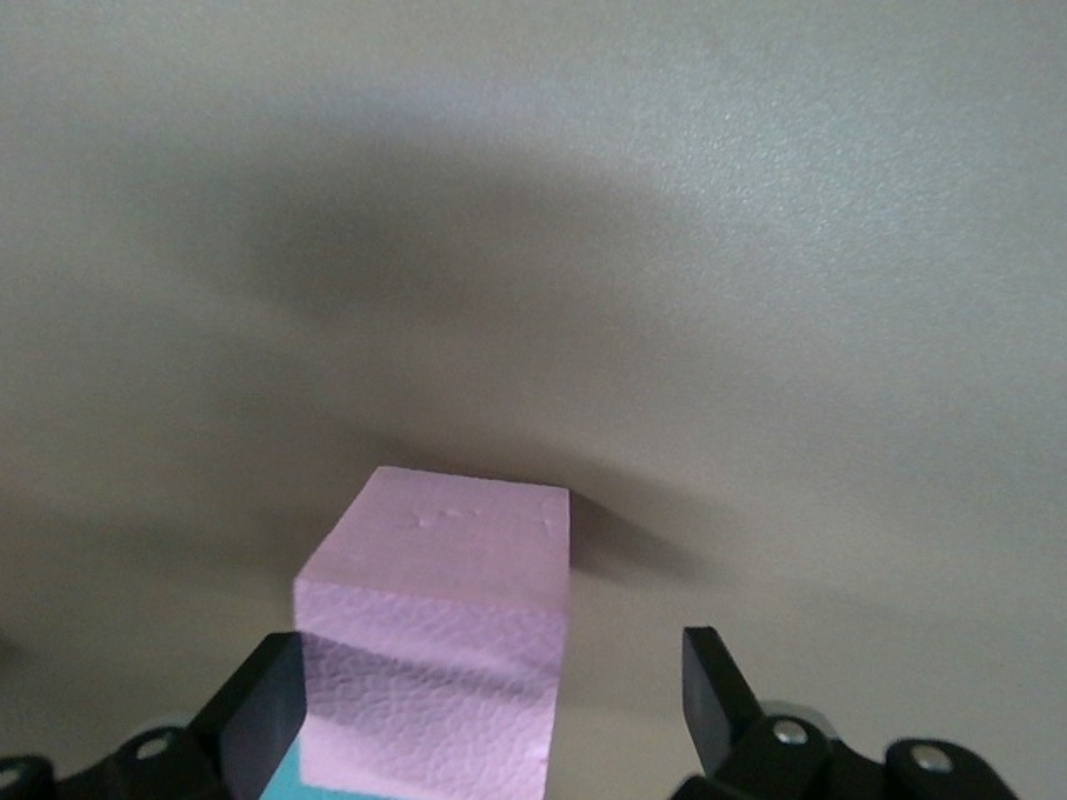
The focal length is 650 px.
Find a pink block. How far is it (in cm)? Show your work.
Location: (430, 599)
Edge pixels: (297, 621), (562, 653)
Span in the image = sqrt((562 - 297)^2 + (653 - 621)^2) = 267 px
Actual span ≈ 5.7 cm
Distance from the camera = focal length * actual span / span in the image = 650 * 5.7 / 267 = 13.9 cm
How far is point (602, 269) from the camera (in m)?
0.168
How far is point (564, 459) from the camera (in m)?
0.186
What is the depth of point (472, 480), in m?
0.187
